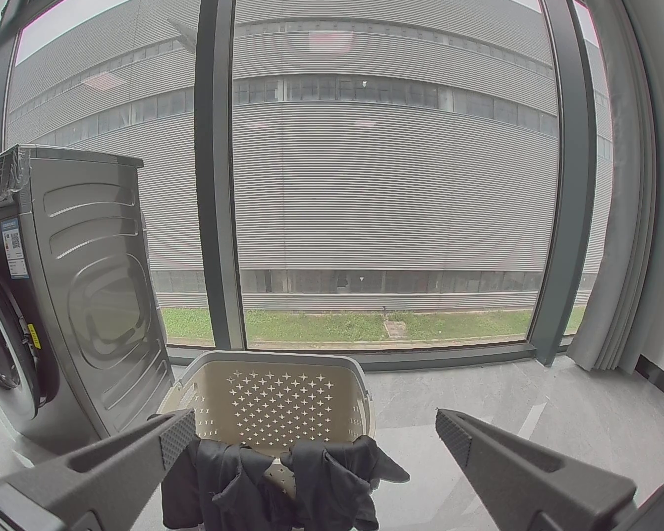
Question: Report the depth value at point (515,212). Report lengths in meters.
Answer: 0.967 m.

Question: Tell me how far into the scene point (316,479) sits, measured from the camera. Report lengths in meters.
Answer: 0.290 m.

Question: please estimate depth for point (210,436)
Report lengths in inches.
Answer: 19.9 in.

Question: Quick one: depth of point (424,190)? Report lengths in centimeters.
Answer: 92.0 cm.

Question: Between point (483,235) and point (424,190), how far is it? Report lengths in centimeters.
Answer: 32.1 cm.

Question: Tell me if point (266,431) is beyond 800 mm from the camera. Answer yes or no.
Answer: No.

